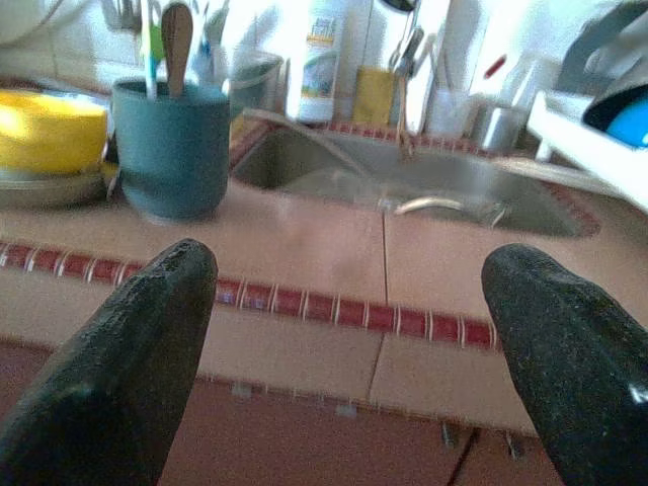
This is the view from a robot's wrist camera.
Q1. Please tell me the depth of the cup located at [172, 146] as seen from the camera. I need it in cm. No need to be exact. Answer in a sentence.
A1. Looking through the camera, the cup located at [172, 146] is about 28 cm away.

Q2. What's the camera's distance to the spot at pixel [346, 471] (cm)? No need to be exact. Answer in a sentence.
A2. Measured from the camera, the spot at pixel [346, 471] is 41 cm away.

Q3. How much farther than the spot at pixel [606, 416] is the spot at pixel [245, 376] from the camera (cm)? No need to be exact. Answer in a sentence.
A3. With the spot at pixel [606, 416] set to zero depth, the spot at pixel [245, 376] sits at 22 cm.

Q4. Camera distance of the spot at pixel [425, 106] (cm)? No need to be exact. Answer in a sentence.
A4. The distance between the lens and the spot at pixel [425, 106] is 67 cm.

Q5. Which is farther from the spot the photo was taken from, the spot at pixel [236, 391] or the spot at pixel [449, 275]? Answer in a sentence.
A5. Ranking the spot at pixel [236, 391] and the spot at pixel [449, 275] by depth, the farther comes out as the spot at pixel [236, 391].

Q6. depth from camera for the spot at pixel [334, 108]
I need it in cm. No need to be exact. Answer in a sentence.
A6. The distance between the lens and the spot at pixel [334, 108] is 72 cm.

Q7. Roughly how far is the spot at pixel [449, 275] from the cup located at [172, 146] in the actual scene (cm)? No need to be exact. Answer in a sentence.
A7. The actual distance between the spot at pixel [449, 275] and the cup located at [172, 146] is close to 21 cm.

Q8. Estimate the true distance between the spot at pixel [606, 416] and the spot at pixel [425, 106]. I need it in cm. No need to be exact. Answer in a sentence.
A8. From the spot at pixel [606, 416] to the spot at pixel [425, 106] it is 66 cm.

